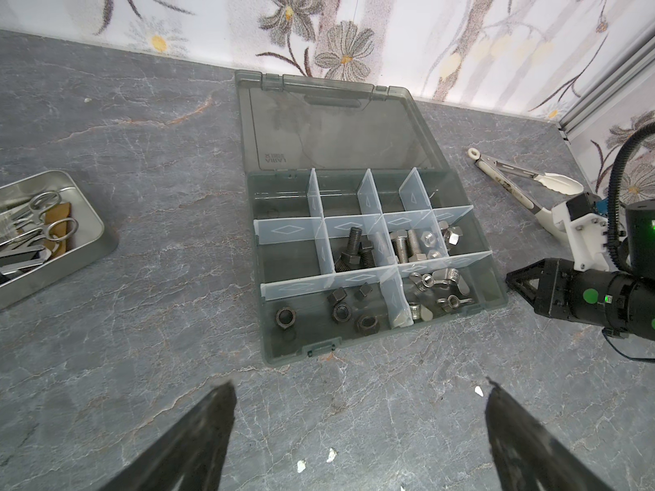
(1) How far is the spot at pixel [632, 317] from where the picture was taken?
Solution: Somewhere near 8.9in.
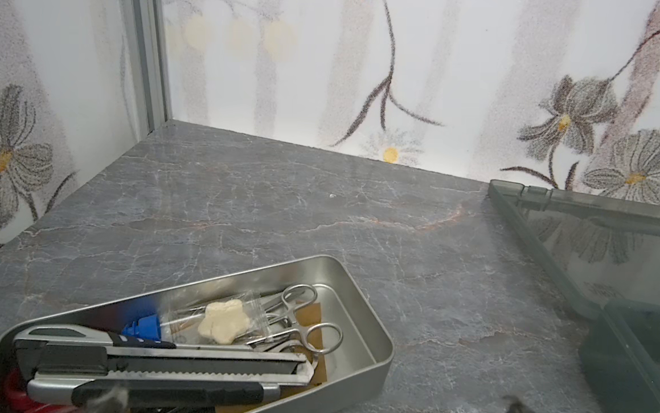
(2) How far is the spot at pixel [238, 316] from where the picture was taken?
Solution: Somewhere near 9.4in.
